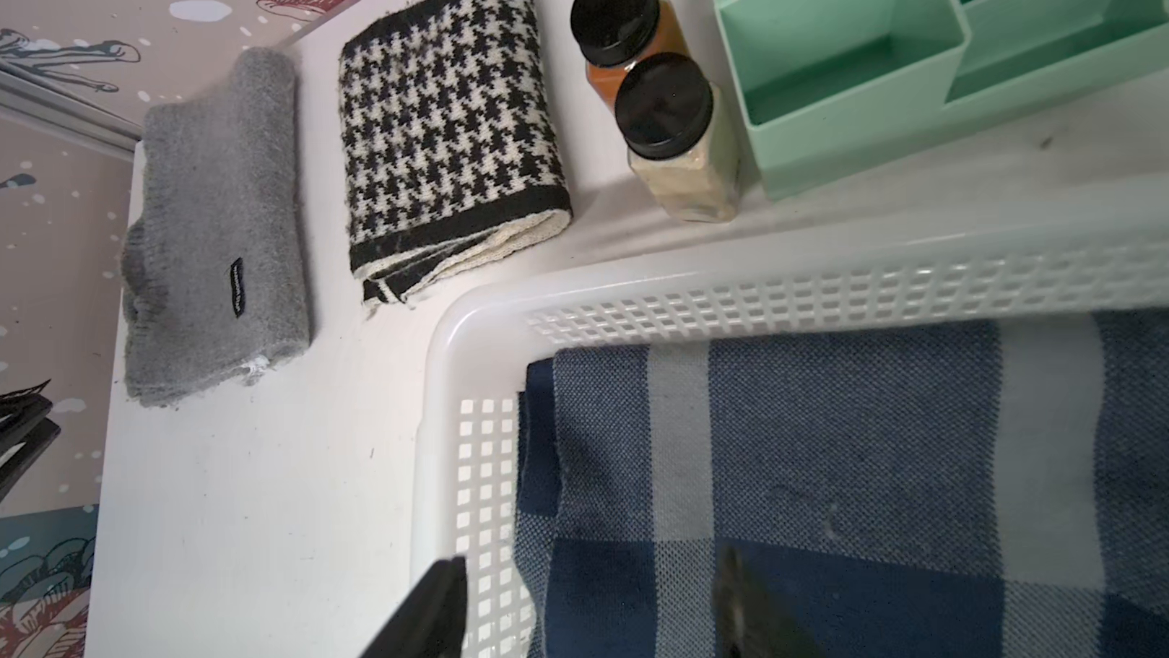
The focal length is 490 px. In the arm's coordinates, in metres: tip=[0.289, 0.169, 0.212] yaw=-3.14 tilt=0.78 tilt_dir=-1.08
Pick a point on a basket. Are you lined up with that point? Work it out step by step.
Basket: pixel (791, 269)
Going straight down, the gripper lands at: (723, 485)
Gap right in the image ≈ 0.039 m
Gap up in the image ≈ 0.082 m
Image right, in the arm's axes = (cos(yaw), sin(yaw)) = (cos(-3.14), sin(-3.14)) = (-1.000, -0.002)
Image up, in the arm's axes = (-sin(yaw), cos(yaw)) = (0.002, -1.000)
Move = gap right × image right + gap up × image up = 0.039 × (-1.000, -0.002) + 0.082 × (0.002, -1.000) = (-0.039, -0.082) m
Goal = tip + move = (0.289, 0.169) + (-0.039, -0.082) = (0.250, 0.087) m
Length of the move = √((-0.039)² + (-0.082)²) = 0.091 m
Lined up (within 0.02 m)? 0.091 ≥ 0.02, so no
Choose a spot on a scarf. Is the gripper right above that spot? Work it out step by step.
Scarf: pixel (866, 478)
Going straight down, the gripper lands at: (723, 485)
Gap right in the image ≈ 0.062 m
Gap up in the image ≈ 0.007 m
Image right, in the arm's axes = (cos(yaw), sin(yaw)) = (cos(-3.14), sin(-3.14)) = (-1.000, -0.002)
Image up, in the arm's axes = (-sin(yaw), cos(yaw)) = (0.002, -1.000)
Move = gap right × image right + gap up × image up = 0.062 × (-1.000, -0.002) + 0.007 × (0.002, -1.000) = (-0.062, -0.007) m
Goal = tip + move = (0.289, 0.169) + (-0.062, -0.007) = (0.227, 0.162) m
Length of the move = √((-0.062)² + (-0.007)²) = 0.062 m
Lined up (within 0.02 m)? 0.062 ≥ 0.02, so no
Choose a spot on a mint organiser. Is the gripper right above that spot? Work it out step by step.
Mint organiser: pixel (942, 27)
Going straight down, the gripper lands at: (723, 485)
Gap right in the image ≈ 0.102 m
Gap up in the image ≈ 0.178 m
Image right, in the arm's axes = (cos(yaw), sin(yaw)) = (cos(-3.14), sin(-3.14)) = (-1.000, -0.002)
Image up, in the arm's axes = (-sin(yaw), cos(yaw)) = (0.002, -1.000)
Move = gap right × image right + gap up × image up = 0.102 × (-1.000, -0.002) + 0.178 × (0.002, -1.000) = (-0.102, -0.178) m
Goal = tip + move = (0.289, 0.169) + (-0.102, -0.178) = (0.187, -0.009) m
Length of the move = √((-0.102)² + (-0.178)²) = 0.205 m
Lined up (within 0.02 m)? 0.205 ≥ 0.02, so no
